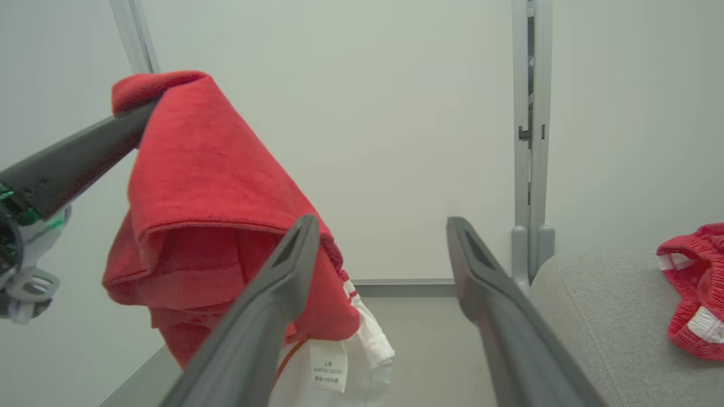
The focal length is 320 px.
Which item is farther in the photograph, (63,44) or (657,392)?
(63,44)

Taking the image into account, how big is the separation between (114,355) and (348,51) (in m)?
0.908

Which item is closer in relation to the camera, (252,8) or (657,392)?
(657,392)

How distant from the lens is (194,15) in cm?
85.1

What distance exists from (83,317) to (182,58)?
2.276ft

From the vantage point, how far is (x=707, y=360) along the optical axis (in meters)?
0.268

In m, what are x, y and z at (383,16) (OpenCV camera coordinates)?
(0.050, -0.443, 0.751)

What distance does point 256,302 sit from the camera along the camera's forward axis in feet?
0.252

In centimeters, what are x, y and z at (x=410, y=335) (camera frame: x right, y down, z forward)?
(12.9, 35.2, 86.0)

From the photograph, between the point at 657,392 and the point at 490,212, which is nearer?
the point at 657,392

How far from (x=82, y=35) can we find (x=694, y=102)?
1.369m

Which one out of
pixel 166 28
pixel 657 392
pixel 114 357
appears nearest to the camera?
pixel 657 392

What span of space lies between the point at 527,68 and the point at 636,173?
1.163 feet

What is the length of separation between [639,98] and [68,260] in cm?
127.2

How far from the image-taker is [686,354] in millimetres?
282

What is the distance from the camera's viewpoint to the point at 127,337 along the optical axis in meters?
0.773

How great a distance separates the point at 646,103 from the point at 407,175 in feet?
1.830

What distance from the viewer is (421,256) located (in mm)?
937

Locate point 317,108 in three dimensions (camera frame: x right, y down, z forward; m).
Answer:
(-0.119, -0.255, 0.865)

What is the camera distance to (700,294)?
11.48 inches

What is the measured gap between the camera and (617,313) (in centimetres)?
36.0

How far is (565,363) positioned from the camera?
0.197 ft

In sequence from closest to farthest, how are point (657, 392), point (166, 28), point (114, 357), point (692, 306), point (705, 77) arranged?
point (657, 392)
point (692, 306)
point (705, 77)
point (114, 357)
point (166, 28)
